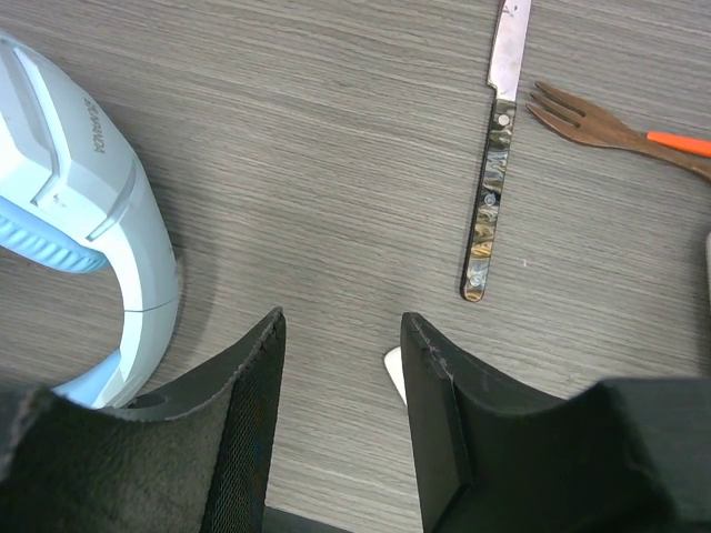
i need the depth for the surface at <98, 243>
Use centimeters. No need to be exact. It's roughly 19 centimeters from the lens.
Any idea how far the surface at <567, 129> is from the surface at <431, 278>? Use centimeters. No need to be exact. Just about 11 centimeters.
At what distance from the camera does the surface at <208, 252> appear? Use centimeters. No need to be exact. I'd estimate 25 centimeters.
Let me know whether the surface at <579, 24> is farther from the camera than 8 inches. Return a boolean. true
